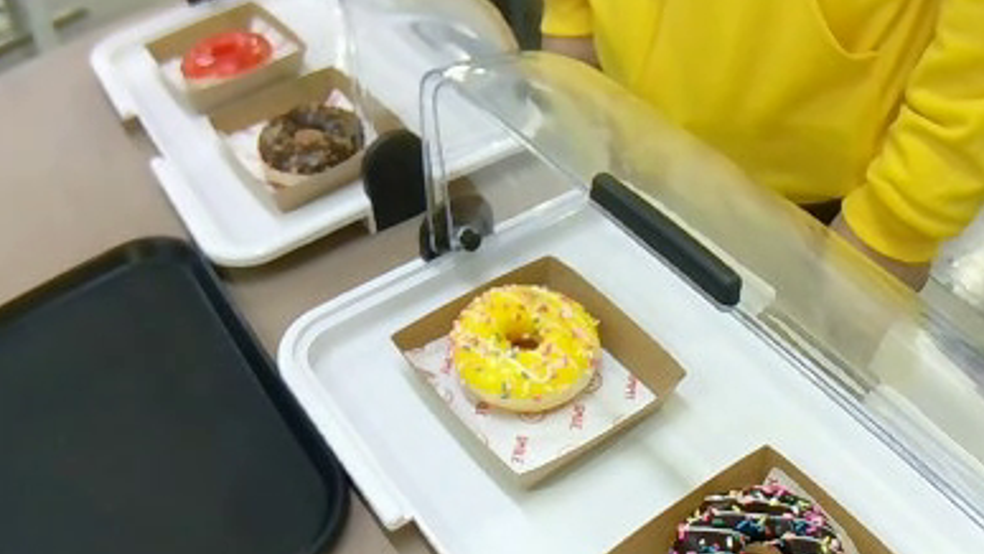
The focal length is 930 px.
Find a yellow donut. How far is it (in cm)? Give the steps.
Position in the image: (522, 339)
Endpoints: (451, 348), (598, 348)
Apparent size = 598 - 451 = 147 px
Real size ≈ 9.3 cm
Distance = focal length * real size / apparent size = 930 * 9.3 / 147 = 58.8 cm
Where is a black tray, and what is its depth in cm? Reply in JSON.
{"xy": [128, 479], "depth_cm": 57.1}
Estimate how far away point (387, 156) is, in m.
0.674
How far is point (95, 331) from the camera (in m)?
0.659
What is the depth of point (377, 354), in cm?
63.7
